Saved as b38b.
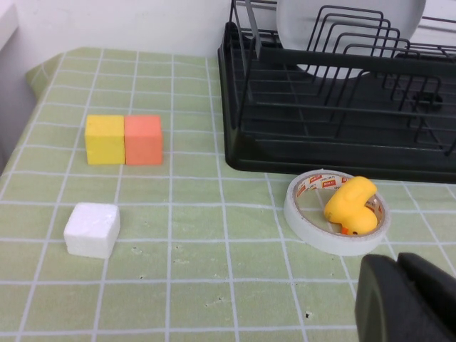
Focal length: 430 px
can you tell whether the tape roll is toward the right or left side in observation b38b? right
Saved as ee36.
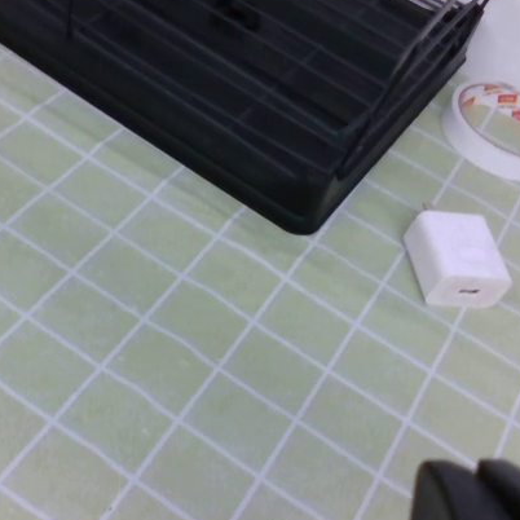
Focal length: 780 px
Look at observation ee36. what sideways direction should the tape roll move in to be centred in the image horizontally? left
